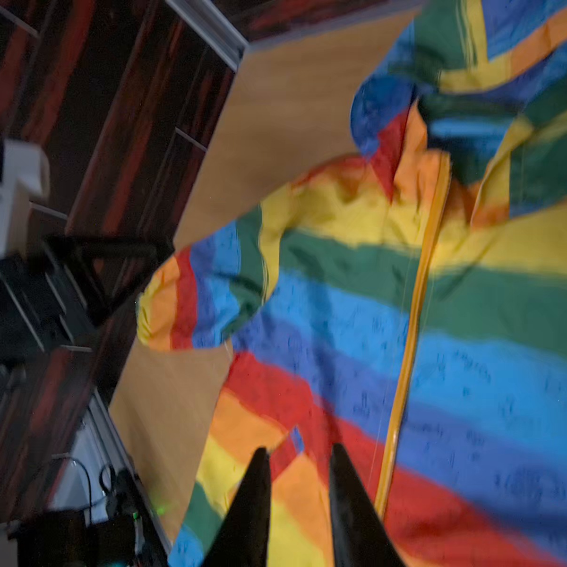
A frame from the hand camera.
How far does the jacket at (520,343) sit from the gripper fingertips in inches? Answer in JSON.
Answer: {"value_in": 7.8}
